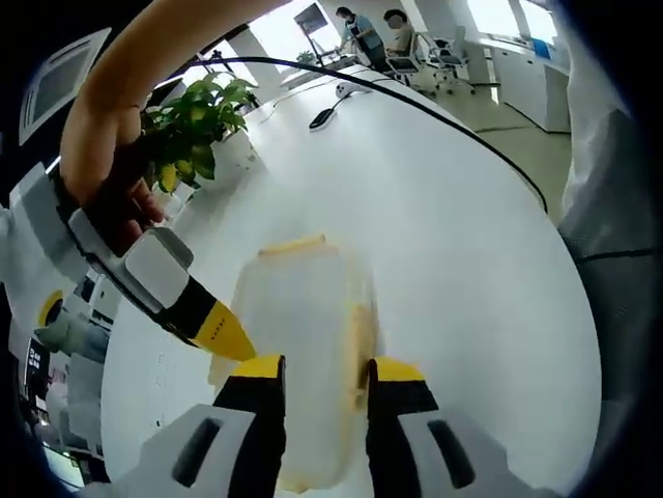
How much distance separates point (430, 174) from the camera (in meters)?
0.250

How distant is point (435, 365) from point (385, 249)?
12.4cm

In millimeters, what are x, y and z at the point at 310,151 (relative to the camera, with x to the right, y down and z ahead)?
(-36, -221, 421)

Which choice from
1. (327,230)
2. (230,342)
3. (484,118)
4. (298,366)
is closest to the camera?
(230,342)

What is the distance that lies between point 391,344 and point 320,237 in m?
0.154

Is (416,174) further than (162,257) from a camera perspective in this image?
Yes

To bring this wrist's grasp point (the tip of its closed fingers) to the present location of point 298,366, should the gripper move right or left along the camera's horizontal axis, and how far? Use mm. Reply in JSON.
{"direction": "left", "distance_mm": 24}

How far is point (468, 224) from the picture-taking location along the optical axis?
0.629 feet

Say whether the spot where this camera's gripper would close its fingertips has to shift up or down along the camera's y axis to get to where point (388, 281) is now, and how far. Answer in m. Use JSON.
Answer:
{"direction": "up", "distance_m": 0.028}

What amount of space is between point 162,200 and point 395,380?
832mm

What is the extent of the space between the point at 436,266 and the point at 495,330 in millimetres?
83

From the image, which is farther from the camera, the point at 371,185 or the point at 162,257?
the point at 371,185

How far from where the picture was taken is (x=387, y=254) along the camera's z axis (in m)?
0.217

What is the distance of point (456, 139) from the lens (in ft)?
0.878

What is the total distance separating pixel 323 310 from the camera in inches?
8.36

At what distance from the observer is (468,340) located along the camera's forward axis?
0.457ft

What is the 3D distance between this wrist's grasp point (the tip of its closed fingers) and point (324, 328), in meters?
0.079

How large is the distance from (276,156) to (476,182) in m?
0.447

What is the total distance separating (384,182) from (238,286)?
24.6 cm

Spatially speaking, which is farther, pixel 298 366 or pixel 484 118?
pixel 484 118

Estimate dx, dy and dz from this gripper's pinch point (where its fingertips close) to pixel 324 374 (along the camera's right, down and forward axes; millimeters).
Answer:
(0, 53, 52)

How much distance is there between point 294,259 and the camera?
0.268 meters

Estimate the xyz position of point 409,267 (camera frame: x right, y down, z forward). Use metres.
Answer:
(0.079, 0.009, 0.199)

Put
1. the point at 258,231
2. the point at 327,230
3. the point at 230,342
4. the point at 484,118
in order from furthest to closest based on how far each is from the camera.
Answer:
the point at 484,118 → the point at 258,231 → the point at 327,230 → the point at 230,342

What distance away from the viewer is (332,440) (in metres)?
0.137

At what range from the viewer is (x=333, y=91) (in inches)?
28.09

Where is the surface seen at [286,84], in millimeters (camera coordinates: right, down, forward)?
(-521, -2207, 2124)
